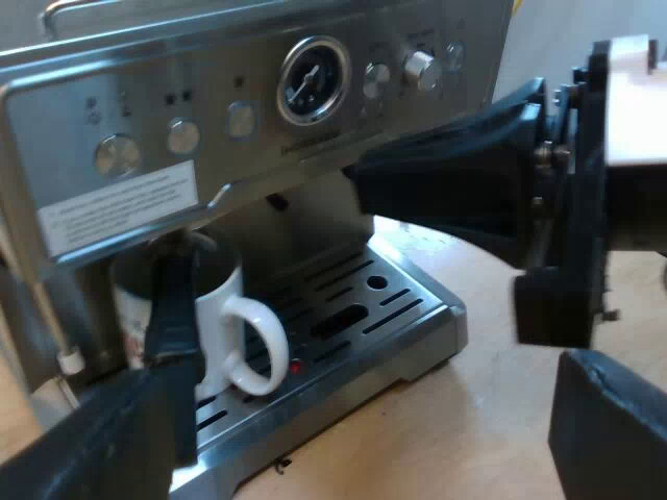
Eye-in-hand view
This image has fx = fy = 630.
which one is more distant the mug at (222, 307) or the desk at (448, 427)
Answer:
the desk
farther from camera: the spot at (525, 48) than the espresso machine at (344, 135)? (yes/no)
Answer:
yes
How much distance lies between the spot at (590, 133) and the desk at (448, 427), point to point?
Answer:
about 35.2 centimeters
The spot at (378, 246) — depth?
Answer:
about 58.3 centimeters
